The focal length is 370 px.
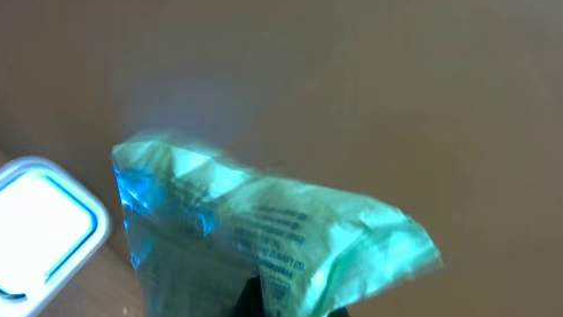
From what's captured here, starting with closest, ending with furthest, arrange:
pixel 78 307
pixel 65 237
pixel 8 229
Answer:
pixel 8 229 < pixel 65 237 < pixel 78 307

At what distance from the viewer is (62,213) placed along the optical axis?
31.6 centimetres

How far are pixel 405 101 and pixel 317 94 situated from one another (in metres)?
0.07

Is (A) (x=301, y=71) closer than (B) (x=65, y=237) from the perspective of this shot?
Yes

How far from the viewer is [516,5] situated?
223mm

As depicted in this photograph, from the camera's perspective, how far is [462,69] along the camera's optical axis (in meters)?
0.25

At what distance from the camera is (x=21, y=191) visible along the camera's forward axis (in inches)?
12.02

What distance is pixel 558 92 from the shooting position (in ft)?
0.77

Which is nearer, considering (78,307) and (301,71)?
(301,71)

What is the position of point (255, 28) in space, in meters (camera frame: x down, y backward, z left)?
(-0.100, -0.287, 0.019)

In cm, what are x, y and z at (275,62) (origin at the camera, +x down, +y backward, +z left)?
(-7.6, -29.5, 0.4)

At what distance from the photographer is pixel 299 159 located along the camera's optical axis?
32.8 centimetres

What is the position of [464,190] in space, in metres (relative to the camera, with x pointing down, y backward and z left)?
(0.026, -0.291, -0.148)

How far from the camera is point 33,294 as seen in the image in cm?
28.6

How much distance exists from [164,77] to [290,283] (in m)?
0.30

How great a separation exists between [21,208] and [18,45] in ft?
0.57

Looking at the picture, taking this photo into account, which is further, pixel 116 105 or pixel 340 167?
pixel 116 105

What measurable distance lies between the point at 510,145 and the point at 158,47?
0.29 meters

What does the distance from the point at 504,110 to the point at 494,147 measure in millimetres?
29

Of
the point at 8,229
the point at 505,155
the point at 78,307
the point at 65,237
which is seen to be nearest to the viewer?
the point at 505,155

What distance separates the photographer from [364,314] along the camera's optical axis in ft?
1.28

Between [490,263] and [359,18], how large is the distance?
0.776 feet

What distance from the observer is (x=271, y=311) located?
70mm
